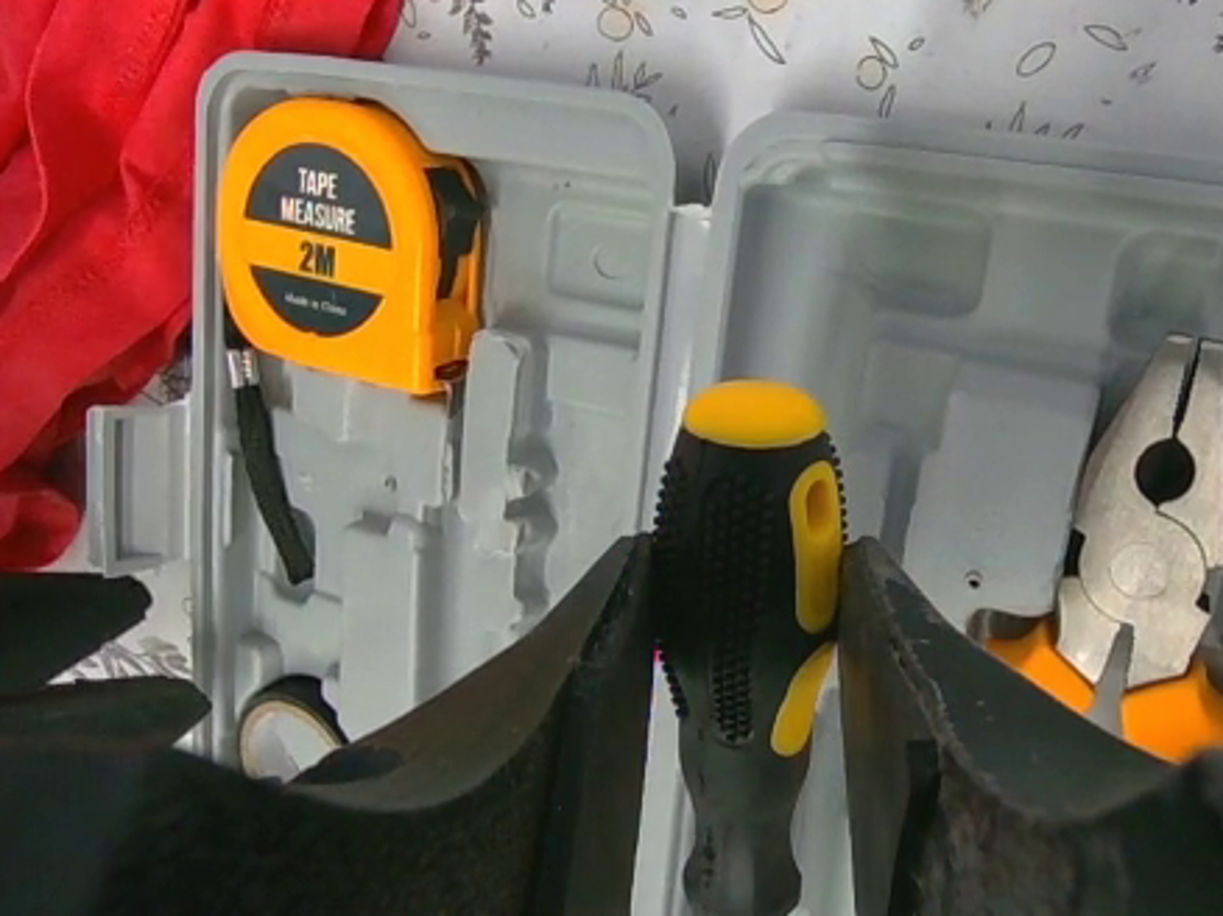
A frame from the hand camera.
Put a dot at the midpoint of the tape measure near (347, 230) and the screwdriver near (746, 557): is the screwdriver near (746, 557) to the dot's left or right? Answer: right
To make the tape measure near (347, 230)'s bounding box enclose the screwdriver near (746, 557) as well, do you extend it on the left or right side? Answer: right
Cropping in from just one edge, from which edge, bottom or top, would the tape measure near (347, 230) survive longer than the screwdriver near (746, 557)? Answer: bottom
Suppose the photo is turned upside down. Does the screwdriver near (746, 557) end up nearer the bottom than the tape measure near (347, 230)? Answer: no
Suppose you list the objects from nearest to farthest relative to the camera. Is the tape measure near (347, 230) listed earlier than the screwdriver near (746, 557)? Answer: no
With depth measured from the camera, does `depth(the tape measure near (347, 230)) > depth(the screwdriver near (746, 557))` hold? Answer: yes
